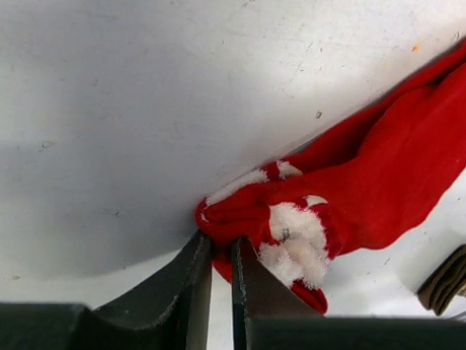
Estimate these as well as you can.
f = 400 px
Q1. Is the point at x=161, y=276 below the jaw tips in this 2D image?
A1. yes

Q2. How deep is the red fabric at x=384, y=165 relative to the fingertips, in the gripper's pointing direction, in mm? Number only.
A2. 26

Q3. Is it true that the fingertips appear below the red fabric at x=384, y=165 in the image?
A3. yes

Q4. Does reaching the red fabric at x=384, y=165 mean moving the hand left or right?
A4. right

